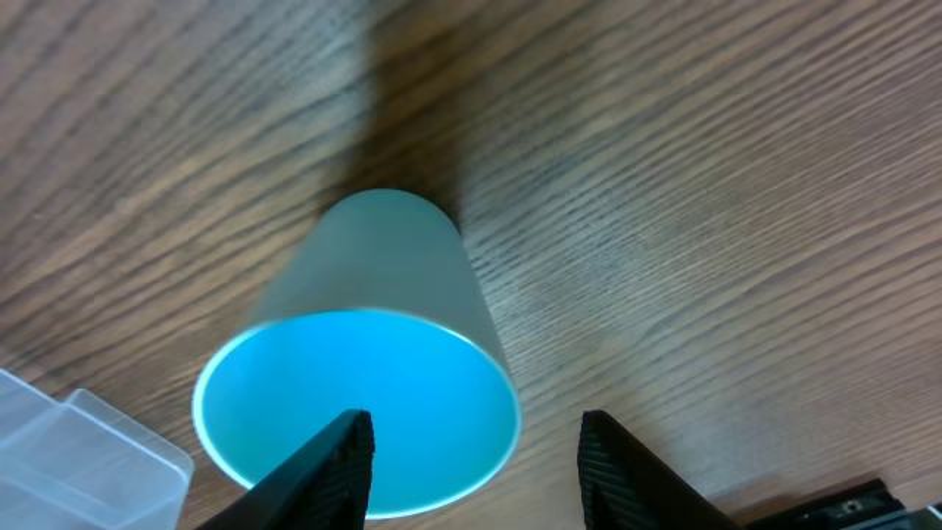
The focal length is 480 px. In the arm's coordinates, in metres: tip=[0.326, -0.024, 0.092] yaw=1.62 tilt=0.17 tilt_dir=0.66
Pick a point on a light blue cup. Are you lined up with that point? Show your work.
Light blue cup: at (368, 337)
Going straight down, the gripper lands at: (445, 243)
Error right in the picture ≈ -0.030 m
Error up in the picture ≈ -0.040 m
Picture right, in the arm's axes = (cos(yaw), sin(yaw)) = (cos(1.62), sin(1.62)) = (-0.049, 0.999)
Picture up, in the arm's axes = (-sin(yaw), cos(yaw)) = (-0.999, -0.049)
Move = error right × picture right + error up × picture up = -0.030 × (-0.049, 0.999) + (-0.040) × (-0.999, -0.049) = (0.041, -0.028) m
Target = tip + move = (0.326, -0.024) + (0.041, -0.028) = (0.367, -0.052) m
Length of the move = √(0.041² + (-0.028)²) = 0.050 m
Lined up (within 0.02 m)? 0.050 ≥ 0.02, so no
